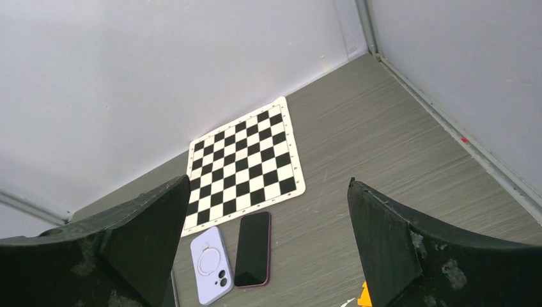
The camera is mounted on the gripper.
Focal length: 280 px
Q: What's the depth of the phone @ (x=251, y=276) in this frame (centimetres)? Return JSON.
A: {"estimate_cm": 50.7}
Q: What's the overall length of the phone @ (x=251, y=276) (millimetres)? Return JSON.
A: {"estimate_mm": 141}
